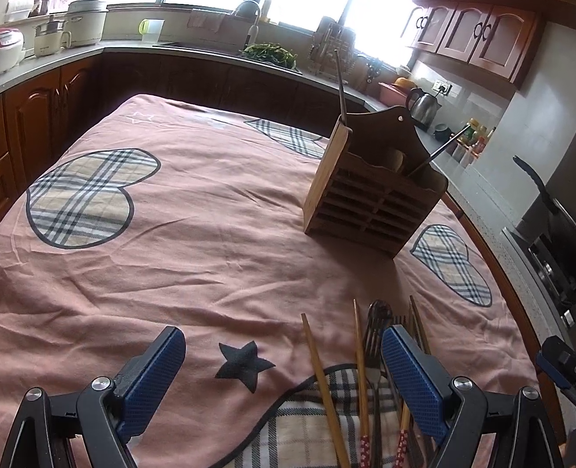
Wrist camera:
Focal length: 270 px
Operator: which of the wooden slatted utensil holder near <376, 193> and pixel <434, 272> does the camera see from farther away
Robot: pixel <434, 272>
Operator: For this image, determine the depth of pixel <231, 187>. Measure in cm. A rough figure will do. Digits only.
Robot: 35
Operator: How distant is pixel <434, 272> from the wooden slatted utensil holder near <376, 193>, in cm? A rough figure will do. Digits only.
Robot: 18
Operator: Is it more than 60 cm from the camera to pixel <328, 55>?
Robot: yes
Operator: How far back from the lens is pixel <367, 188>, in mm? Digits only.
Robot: 297
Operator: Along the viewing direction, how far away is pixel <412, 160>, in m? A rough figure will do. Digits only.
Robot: 0.33
